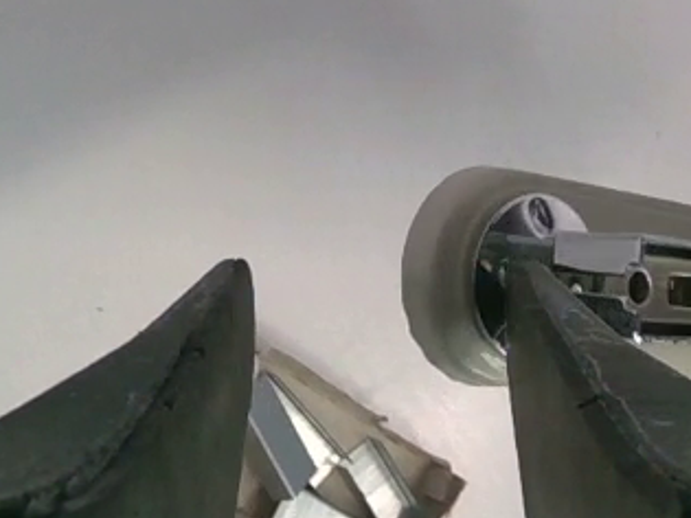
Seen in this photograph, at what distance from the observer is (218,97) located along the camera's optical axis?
254 mm

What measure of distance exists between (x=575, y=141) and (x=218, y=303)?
0.212 m

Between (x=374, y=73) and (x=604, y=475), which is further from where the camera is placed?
(x=374, y=73)

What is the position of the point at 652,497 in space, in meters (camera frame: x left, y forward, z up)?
(-0.021, 0.066, -0.016)

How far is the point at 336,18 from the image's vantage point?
0.269 metres

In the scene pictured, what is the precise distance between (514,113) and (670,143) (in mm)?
68

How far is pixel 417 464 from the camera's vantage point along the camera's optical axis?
0.912 feet

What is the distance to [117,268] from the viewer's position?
9.54 inches

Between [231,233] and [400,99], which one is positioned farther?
[400,99]

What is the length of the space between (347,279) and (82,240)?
2.92 inches

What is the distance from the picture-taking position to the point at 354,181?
0.272 m

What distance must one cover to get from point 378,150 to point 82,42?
88 mm

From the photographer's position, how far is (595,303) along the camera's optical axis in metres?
0.147

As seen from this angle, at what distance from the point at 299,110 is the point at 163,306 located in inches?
2.57

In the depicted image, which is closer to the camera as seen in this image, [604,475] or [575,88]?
[604,475]

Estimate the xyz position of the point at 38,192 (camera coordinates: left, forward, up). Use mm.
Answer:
(75, 234, 17)

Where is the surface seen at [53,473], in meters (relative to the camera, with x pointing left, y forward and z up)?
(0.022, 0.073, -0.016)

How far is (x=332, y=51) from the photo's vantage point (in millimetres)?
269

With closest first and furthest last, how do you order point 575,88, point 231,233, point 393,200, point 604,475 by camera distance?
point 604,475 → point 231,233 → point 393,200 → point 575,88

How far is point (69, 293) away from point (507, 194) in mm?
125

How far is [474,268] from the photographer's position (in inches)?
5.98

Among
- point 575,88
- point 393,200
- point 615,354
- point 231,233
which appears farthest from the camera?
point 575,88

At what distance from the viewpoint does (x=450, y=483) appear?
0.280 meters
